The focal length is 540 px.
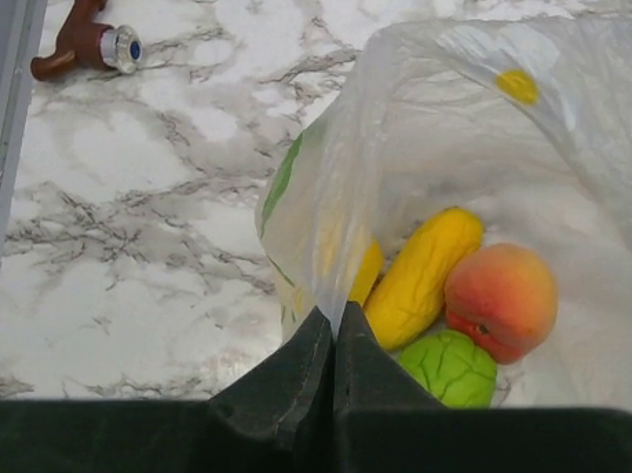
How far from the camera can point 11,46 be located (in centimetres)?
53.0

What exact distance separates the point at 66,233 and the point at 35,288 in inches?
1.90

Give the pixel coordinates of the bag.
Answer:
(606, 116)

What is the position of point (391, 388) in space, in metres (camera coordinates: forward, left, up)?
(0.084, -0.012, -0.024)

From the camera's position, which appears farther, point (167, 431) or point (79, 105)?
point (79, 105)

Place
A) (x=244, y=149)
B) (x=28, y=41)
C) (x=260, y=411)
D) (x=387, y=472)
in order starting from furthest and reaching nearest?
(x=28, y=41)
(x=244, y=149)
(x=260, y=411)
(x=387, y=472)

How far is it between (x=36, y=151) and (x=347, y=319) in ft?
1.418

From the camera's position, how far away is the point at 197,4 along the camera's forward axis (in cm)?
50.7

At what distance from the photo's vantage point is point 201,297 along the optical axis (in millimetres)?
422

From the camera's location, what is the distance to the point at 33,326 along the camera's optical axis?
1.397ft

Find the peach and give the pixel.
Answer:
[501,299]

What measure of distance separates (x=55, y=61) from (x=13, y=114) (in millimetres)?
68

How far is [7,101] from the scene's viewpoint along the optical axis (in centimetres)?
50.9

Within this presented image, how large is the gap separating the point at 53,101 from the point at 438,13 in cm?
35.0

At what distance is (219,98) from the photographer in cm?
47.5

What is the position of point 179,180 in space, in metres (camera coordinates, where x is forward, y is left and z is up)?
(0.454, 0.111, 0.046)

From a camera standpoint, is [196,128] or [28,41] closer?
[196,128]

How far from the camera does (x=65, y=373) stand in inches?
16.25

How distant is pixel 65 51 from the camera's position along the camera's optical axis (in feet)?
1.545
